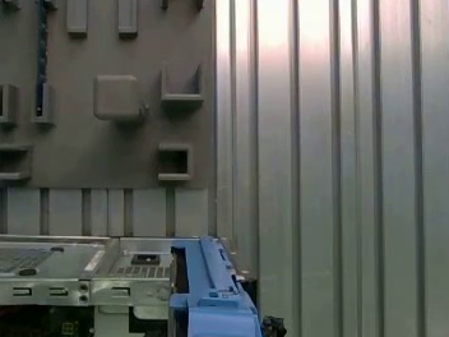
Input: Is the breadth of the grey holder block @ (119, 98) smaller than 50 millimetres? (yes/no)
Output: Yes
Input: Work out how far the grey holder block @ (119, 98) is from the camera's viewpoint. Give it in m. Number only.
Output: 0.335
